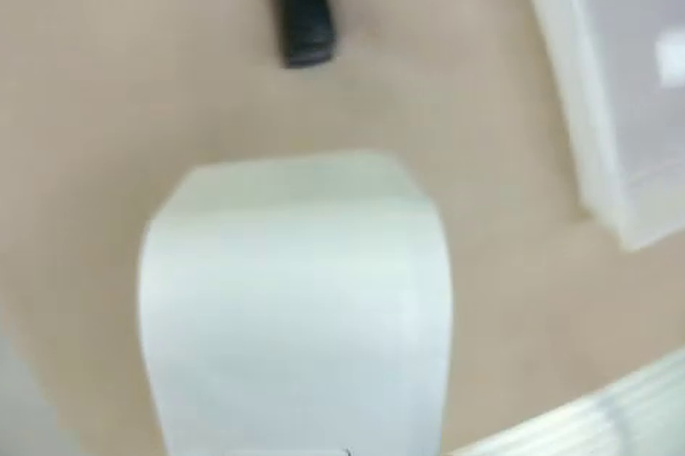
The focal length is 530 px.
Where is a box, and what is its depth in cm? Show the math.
Pixel: (296, 340)
Opposite edges: (152, 392), (447, 378)
Apparent span = sqrt((447 - 152)^2 + (392 - 378)^2) = 295 px
Actual span: about 5.0 cm
Depth = focal length * actual span / apparent span = 530 * 5.0 / 295 = 9.0 cm
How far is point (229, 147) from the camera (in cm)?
35.3
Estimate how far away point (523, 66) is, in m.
0.326
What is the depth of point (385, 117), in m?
0.344
